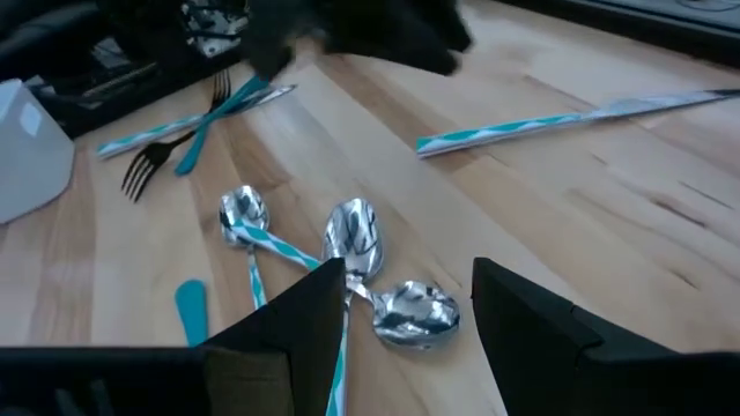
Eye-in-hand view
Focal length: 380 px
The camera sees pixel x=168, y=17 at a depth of 45.1 centimetres.
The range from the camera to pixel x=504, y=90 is 32.4 centimetres.
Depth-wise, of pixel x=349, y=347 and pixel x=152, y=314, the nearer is pixel x=349, y=347.
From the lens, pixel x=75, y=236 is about 32.8 centimetres away.
